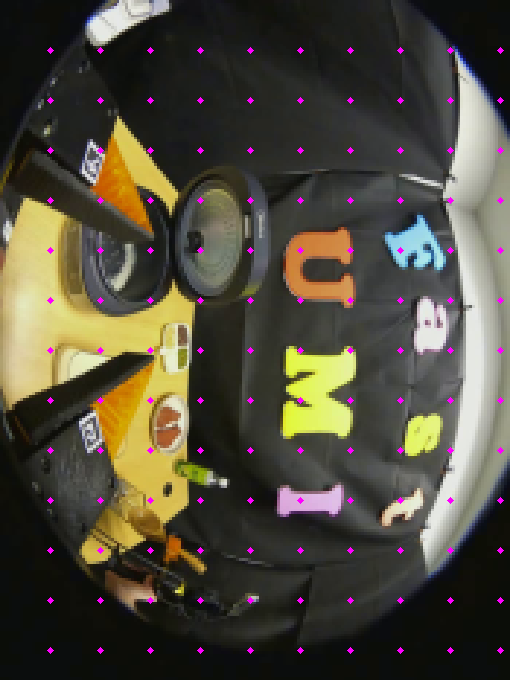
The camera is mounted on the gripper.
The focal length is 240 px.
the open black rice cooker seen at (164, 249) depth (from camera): 0.393 metres
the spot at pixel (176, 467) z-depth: 0.667 metres
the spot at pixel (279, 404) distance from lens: 0.823 metres
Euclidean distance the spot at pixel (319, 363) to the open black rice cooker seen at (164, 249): 0.666 metres
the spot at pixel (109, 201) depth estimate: 0.074 metres
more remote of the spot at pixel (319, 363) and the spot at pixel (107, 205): the spot at pixel (319, 363)
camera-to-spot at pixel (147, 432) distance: 0.550 metres
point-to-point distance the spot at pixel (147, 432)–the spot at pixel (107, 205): 0.625 metres
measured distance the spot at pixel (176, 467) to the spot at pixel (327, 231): 1.068 metres
